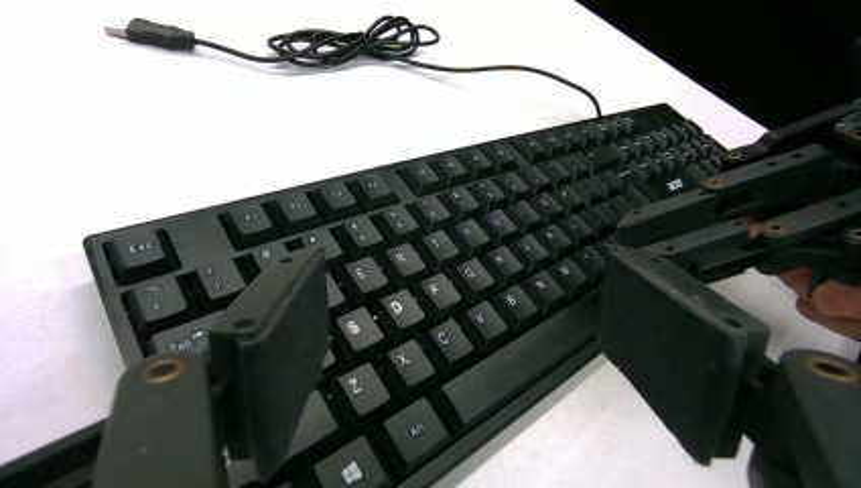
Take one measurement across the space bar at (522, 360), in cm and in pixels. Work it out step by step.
True size ≈ 1.5 cm
Edge pixels: (512, 344), (535, 378)
Size in the image = √((535 - 512)² + (378 - 344)²) = 41 px
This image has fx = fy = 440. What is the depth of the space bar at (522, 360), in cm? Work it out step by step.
Distance = focal length · true size / size in the image = 440 · 1.5 / 41 = 16.1 cm
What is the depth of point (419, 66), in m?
0.330
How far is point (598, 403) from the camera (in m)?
0.189
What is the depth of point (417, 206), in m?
0.203
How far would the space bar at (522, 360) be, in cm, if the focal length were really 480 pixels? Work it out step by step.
Distance = focal length · true size / size in the image = 480 · 1.5 / 41 = 17.6 cm
